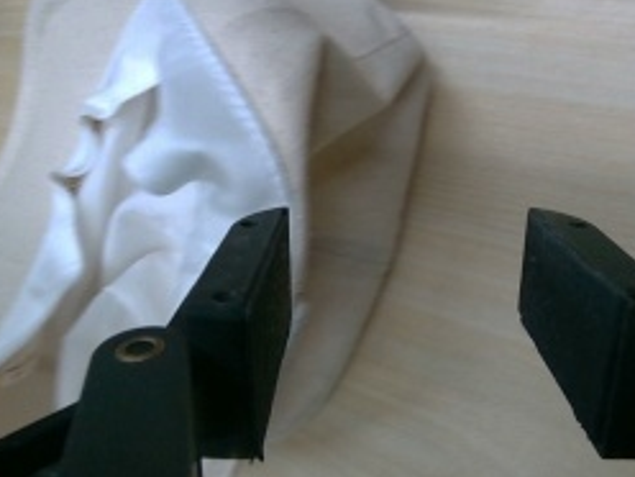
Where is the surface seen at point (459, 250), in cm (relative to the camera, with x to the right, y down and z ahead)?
(4.9, 0.4, 19.0)

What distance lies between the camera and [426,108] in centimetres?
20.1

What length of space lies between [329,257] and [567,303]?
117mm

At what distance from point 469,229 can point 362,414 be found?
0.076m

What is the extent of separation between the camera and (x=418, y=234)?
0.198 metres

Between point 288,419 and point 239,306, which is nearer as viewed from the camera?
point 239,306

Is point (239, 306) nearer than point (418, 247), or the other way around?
point (239, 306)

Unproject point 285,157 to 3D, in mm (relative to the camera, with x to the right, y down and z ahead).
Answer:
(-8, -21, 144)

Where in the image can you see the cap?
[165, 165]

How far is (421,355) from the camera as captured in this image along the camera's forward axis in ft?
0.633

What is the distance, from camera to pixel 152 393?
0.205ft

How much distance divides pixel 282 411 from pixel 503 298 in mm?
87

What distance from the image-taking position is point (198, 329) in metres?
0.073

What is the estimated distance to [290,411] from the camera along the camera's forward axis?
0.204 metres

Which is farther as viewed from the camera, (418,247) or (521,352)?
(418,247)

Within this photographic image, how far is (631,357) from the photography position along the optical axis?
6.9cm

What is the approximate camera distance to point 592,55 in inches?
6.82

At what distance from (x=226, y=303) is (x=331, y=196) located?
116 mm
